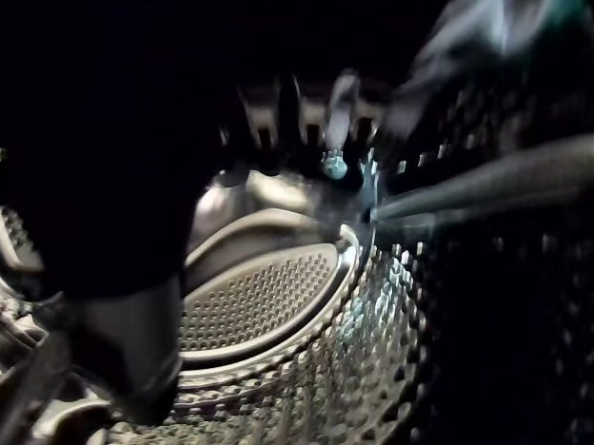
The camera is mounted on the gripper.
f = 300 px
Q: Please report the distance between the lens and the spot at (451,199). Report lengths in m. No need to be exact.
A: 0.08 m
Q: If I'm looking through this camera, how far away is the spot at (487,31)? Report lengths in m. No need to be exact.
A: 0.07 m
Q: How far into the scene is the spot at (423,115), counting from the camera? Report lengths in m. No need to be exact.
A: 0.09 m
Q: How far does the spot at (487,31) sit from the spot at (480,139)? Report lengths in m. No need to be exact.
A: 0.02 m
